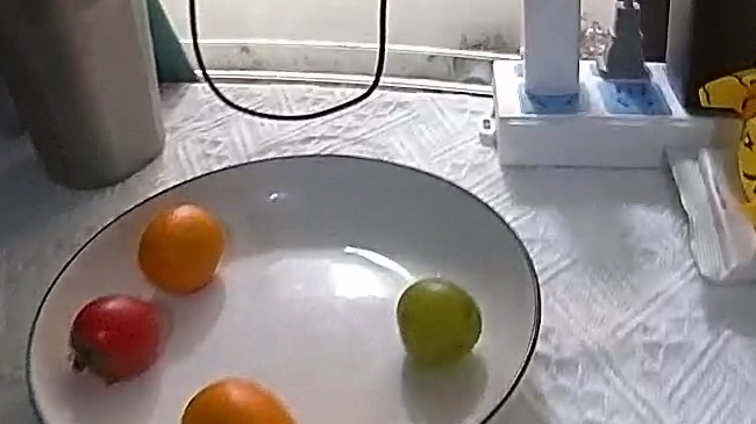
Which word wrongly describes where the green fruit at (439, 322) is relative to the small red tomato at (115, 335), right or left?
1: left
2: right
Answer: 1
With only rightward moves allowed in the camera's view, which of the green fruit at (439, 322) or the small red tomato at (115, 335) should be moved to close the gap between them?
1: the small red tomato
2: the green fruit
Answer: 1
